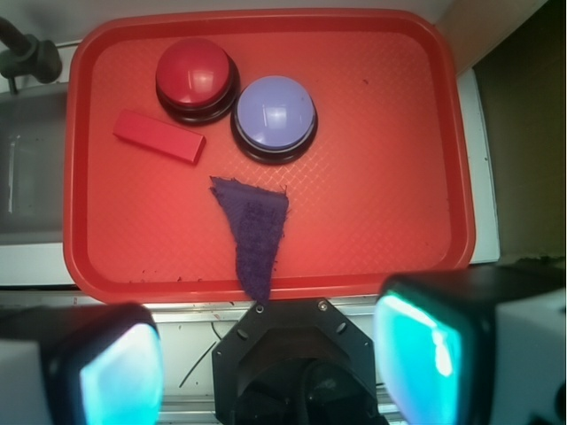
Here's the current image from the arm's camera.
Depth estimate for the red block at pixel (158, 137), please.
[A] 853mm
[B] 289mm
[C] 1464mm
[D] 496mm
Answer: [B]
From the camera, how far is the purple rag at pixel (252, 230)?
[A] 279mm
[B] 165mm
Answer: [A]
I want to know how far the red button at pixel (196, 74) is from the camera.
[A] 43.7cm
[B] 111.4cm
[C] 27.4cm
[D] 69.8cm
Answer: [C]
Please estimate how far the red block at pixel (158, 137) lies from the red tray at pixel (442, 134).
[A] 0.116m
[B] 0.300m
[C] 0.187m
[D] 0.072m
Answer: [B]
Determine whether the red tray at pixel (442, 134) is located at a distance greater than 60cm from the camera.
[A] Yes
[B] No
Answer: [B]
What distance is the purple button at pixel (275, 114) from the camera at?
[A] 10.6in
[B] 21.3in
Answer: [A]
